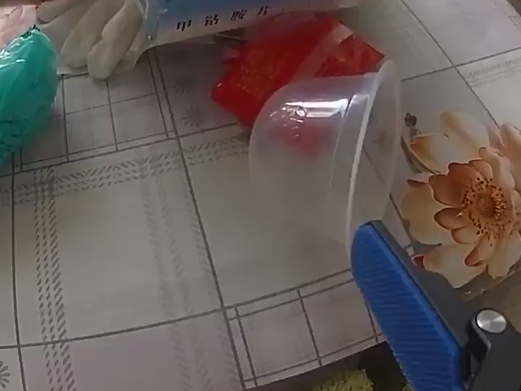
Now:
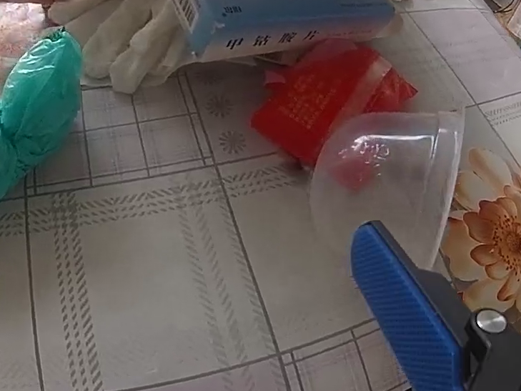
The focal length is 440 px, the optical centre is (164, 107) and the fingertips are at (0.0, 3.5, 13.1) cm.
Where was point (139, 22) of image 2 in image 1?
[110, 14]
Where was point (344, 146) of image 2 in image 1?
[273, 112]
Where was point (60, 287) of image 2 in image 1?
[36, 249]
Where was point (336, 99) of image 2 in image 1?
[284, 69]
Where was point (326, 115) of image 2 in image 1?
[274, 85]
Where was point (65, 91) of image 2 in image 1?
[37, 81]
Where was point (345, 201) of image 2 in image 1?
[285, 166]
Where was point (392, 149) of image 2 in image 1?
[308, 112]
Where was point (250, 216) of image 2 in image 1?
[205, 183]
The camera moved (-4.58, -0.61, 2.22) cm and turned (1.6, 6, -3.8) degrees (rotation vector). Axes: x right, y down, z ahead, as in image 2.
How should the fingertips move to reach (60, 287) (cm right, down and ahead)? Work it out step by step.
Same point in image 1: (36, 249)
Lens distortion: significant, but it mostly cancels in the depth
Corrected for the turn = (36, 249) rotated by (-1.6, -6, 3.8) degrees = (-27, 258)
Shift in x = -27 - 60 = -87 px
Pixels from centre = -27 - 164 = -191 px
Depth = (focal length * move right - pixels from centre * move ahead) / shift = (440 * (-4.58) - (-191) * 2.22) / (-87) = (-2015.2 - (-424.02)) / (-87) = -1591.18 / (-87) = 18.3 cm
Right of the camera ≈ -4.7 cm
Down from the camera ≈ 8.2 cm
Offset = (right, down, depth) - fingertips = (-4.7, 8.2, 18.3) - (0.0, 3.5, 13.1) = (-4.7, 4.7, 5.2) cm
If I closed now, would that point be between the fingertips? no
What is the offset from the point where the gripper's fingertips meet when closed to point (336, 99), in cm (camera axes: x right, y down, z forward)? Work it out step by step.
Same point in image 1: (284, 69)
Lens distortion: small
Corrected for the turn = (284, 69) rotated by (-1.6, -6, 3.8) degrees = (237, 88)
Shift in x = 237 - 336 = -99 px
Pixels from centre = 237 - 164 = 73 px
Depth = (focal length * move right - pixels from centre * move ahead) / shift = (440 * (-4.58) - 73 * 2.22) / (-99) = (-2015.2 - 162.06) / (-99) = -2177.26 / (-99) = 22.0 cm
Right of the camera ≈ 9.1 cm
Down from the camera ≈ -0.4 cm
Offset = (right, down, depth) - fingertips = (9.1, -0.4, 22.0) - (0.0, 3.5, 13.1) = (9.1, -3.9, 8.9) cm
If I closed now, would that point be between the fingertips? no
